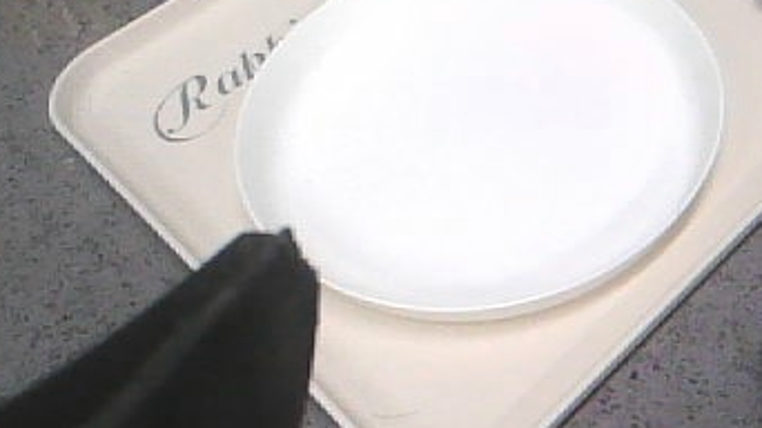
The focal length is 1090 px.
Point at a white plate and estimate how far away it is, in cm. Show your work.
Location: (486, 123)
Endpoints: (238, 148), (721, 119)
Size in the image = √((721 - 238)² + (148 - 119)²) = 484 px
Physical size ≈ 18.3 cm
Distance = focal length · physical size / size in the image = 1090 · 18.3 / 484 = 41.2 cm
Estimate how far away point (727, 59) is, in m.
0.447
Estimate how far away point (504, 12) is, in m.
0.471
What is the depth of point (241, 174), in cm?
40.3
